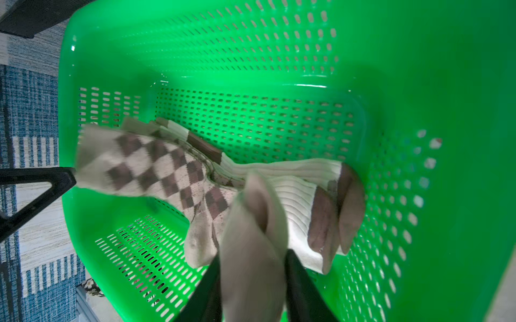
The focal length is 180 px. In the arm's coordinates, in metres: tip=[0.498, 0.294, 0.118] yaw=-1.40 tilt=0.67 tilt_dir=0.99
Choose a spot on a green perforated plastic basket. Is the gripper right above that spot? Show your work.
Green perforated plastic basket: pixel (251, 78)
Where the gripper would land: (256, 262)
Error right in the image ≈ -0.055 m
Error up in the image ≈ 0.127 m
Image right, in the arm's axes = (cos(yaw), sin(yaw)) = (cos(-1.40), sin(-1.40)) = (0.170, -0.985)
Image up, in the arm's axes = (-sin(yaw), cos(yaw)) = (0.985, 0.170)
Move = error right × image right + error up × image up = -0.055 × (0.170, -0.985) + 0.127 × (0.985, 0.170) = (0.116, 0.076) m
Target = tip + move = (0.498, 0.294) + (0.116, 0.076) = (0.614, 0.370) m
Distance to move = √(0.116² + 0.076²) = 0.139 m
Lined up (within 0.02 m)? 0.139 ≥ 0.02, so no
